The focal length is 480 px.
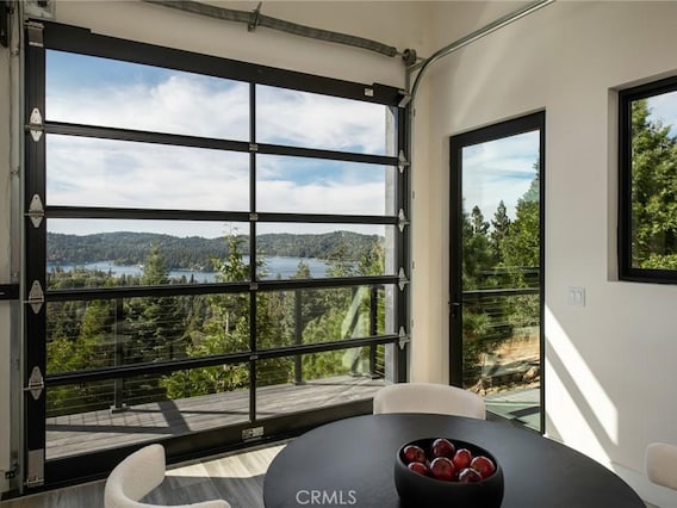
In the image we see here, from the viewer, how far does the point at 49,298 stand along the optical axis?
2889mm

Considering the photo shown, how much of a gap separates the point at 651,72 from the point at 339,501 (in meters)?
2.79

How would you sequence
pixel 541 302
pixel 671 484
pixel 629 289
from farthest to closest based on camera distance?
pixel 541 302 > pixel 629 289 > pixel 671 484

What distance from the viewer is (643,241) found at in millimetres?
2849

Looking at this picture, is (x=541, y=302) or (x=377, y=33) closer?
(x=541, y=302)

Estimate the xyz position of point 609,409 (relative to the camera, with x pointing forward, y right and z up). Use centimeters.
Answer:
(290, 163, -93)

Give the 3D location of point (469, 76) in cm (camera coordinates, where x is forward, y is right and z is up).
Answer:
(397, 108, 146)

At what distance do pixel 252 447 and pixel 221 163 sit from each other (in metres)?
2.06

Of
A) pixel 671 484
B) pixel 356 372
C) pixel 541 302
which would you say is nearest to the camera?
pixel 671 484

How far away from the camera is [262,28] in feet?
11.7

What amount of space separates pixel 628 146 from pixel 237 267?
2669 millimetres

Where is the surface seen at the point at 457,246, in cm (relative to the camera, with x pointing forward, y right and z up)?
(424, 104, 7)

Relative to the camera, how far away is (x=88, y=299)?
302cm

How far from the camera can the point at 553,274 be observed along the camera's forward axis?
3.27 m

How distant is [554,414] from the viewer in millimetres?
3255

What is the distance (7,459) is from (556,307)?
3.56 meters

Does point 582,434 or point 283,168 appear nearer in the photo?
point 582,434

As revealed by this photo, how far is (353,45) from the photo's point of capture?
3919mm

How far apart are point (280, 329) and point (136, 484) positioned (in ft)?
7.37

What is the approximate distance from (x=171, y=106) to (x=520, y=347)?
121 inches

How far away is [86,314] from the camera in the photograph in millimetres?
3017

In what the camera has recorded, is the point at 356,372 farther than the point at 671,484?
Yes

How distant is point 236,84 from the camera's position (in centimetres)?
348
